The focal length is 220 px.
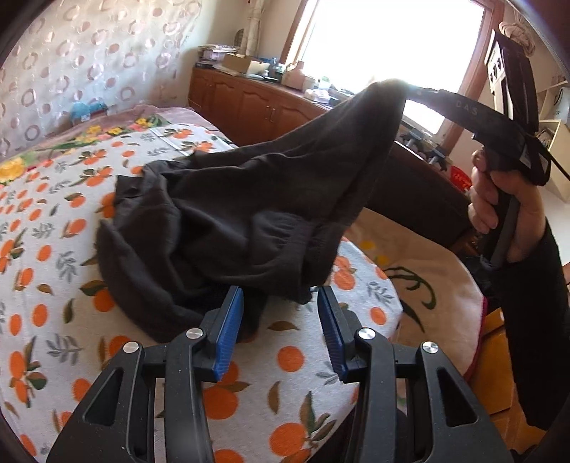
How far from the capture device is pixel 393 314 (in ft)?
0.683

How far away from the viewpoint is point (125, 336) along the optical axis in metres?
0.118

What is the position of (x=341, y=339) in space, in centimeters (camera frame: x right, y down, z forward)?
(2.3, 3.6, 7.2)

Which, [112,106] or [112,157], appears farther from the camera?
[112,106]

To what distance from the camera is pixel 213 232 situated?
5.82 inches

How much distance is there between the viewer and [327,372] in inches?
5.80

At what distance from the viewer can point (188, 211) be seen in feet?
0.506

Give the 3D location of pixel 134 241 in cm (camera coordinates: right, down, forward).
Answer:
(-10.7, 0.1, 13.8)

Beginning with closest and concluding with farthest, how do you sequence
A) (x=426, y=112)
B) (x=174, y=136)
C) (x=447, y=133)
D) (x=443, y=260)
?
(x=174, y=136) < (x=443, y=260) < (x=447, y=133) < (x=426, y=112)

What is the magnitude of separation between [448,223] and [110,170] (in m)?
0.833

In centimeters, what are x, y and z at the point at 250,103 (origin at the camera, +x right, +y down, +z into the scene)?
(-20.0, -97.4, 134.2)

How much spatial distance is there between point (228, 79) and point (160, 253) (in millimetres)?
1779

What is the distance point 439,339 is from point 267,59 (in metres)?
2.066

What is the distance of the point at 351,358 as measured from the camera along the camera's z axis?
6.5 centimetres

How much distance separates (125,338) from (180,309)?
0.185 feet

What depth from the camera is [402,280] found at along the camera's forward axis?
21.53 inches

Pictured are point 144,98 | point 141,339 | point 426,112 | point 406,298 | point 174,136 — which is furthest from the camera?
point 144,98

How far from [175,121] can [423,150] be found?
1.423 metres

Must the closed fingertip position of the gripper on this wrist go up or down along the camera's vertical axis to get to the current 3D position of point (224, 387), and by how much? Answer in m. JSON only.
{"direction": "down", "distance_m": 0.064}

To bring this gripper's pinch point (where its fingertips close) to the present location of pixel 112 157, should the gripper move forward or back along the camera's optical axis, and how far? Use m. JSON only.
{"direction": "forward", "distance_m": 0.109}

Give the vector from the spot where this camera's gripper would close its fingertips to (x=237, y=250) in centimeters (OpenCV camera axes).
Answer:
(-2.8, -2.8, 1.5)

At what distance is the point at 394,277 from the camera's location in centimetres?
56.3

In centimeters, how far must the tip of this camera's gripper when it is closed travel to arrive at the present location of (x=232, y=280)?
3.3

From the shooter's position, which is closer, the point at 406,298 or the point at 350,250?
the point at 350,250

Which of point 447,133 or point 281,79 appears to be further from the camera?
point 281,79

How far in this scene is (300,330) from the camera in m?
0.167

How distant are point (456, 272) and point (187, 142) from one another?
0.812 m
